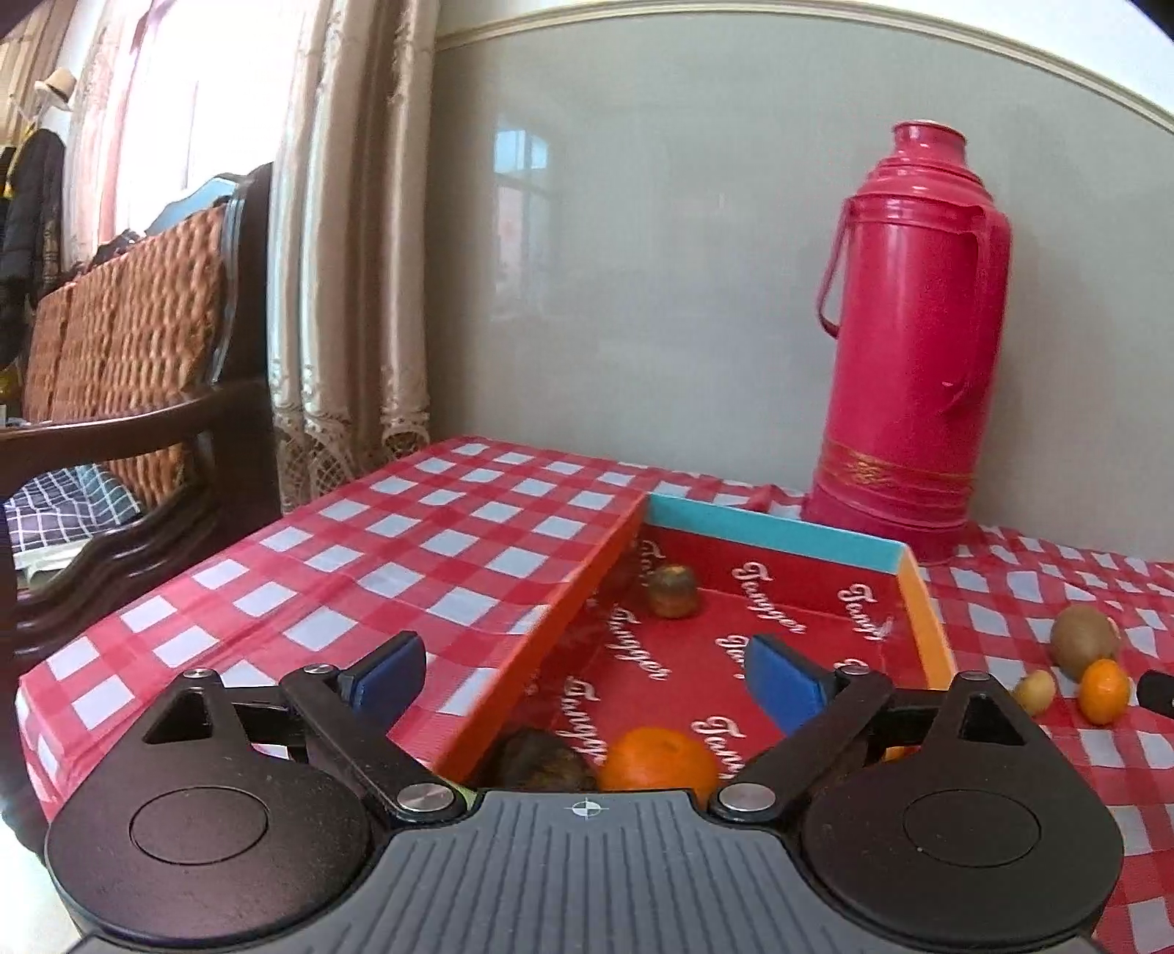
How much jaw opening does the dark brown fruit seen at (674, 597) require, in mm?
29 mm
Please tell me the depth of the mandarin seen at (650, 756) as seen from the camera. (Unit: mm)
168 mm
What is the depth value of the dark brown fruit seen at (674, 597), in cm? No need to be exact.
30 cm
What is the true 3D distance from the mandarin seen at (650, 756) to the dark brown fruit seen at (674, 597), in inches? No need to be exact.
5 in
